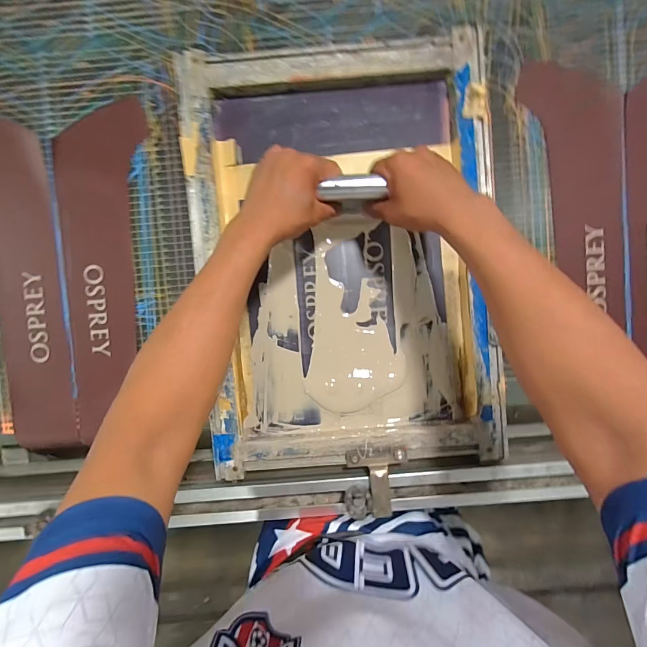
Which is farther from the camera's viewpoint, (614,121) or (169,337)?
(614,121)

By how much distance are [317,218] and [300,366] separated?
20.5 cm

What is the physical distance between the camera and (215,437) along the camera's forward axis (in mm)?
468

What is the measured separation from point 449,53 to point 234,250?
1.251 ft

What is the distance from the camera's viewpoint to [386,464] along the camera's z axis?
1.513ft

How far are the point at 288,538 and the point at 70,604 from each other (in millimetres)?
313

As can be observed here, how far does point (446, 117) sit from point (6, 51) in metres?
0.580

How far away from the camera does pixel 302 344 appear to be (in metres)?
0.489

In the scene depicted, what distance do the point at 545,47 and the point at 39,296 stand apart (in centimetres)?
76.0

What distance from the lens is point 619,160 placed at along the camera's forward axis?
473 mm

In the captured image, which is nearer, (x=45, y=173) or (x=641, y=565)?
(x=641, y=565)

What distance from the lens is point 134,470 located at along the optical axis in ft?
0.806

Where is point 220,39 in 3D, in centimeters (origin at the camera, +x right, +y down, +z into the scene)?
(-13.6, -37.4, 46.6)

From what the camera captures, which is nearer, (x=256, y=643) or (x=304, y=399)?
(x=256, y=643)

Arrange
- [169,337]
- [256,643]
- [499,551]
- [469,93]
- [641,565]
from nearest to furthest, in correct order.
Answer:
[641,565] → [256,643] → [169,337] → [469,93] → [499,551]

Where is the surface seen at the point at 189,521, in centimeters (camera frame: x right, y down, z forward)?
(-17.1, 25.1, 44.9)

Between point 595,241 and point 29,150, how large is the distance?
765mm

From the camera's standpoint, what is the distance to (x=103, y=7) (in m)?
0.462

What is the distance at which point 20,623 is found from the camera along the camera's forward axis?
167 mm

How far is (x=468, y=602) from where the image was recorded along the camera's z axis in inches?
10.02

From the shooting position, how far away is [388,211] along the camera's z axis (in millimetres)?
382

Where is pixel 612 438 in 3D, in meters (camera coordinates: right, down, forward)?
(0.180, 0.072, 0.220)

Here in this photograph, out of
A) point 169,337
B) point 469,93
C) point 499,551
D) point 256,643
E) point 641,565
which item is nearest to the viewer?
point 641,565
